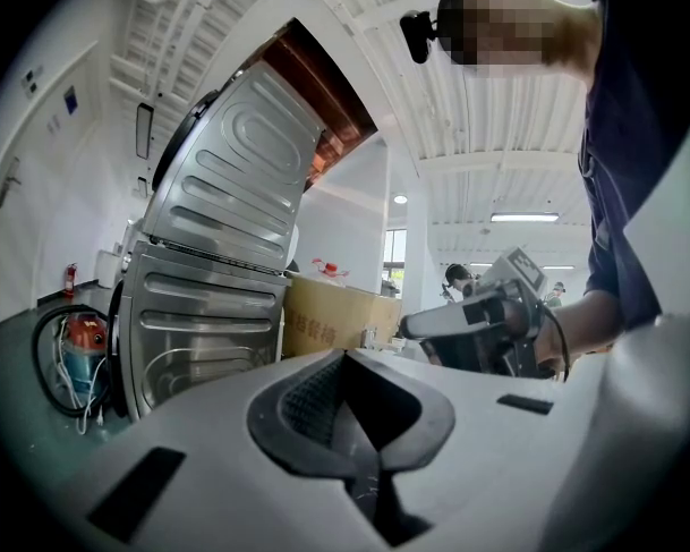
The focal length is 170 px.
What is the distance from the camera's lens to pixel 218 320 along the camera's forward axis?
0.431m

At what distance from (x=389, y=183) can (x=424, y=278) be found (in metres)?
1.170

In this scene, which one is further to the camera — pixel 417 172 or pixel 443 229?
pixel 443 229

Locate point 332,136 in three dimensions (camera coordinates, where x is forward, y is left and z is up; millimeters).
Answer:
(1382, 124, 1370)

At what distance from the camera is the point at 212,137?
33.5 cm

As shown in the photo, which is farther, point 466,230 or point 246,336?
point 466,230

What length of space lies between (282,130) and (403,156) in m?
1.536

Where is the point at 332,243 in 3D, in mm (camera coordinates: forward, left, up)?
(1587, 118, 311)

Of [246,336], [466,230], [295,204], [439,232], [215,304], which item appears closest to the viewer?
[215,304]

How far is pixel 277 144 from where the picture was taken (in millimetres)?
524

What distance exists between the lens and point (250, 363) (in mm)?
523

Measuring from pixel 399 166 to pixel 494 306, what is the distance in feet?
6.868

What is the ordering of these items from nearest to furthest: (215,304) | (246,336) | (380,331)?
1. (215,304)
2. (246,336)
3. (380,331)

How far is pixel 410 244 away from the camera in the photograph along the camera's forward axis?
6.843 ft

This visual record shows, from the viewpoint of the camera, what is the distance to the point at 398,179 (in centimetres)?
193.7

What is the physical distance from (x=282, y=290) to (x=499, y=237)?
15.534ft

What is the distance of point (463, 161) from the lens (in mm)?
1541

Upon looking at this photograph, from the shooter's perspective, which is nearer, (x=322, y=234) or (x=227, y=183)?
(x=227, y=183)

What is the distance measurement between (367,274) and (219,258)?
1.062m

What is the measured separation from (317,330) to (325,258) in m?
0.916

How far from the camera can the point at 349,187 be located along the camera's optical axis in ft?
5.255

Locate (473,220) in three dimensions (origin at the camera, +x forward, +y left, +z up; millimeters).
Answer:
(2916, -2633, 1120)

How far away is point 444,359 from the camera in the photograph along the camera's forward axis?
0.502ft
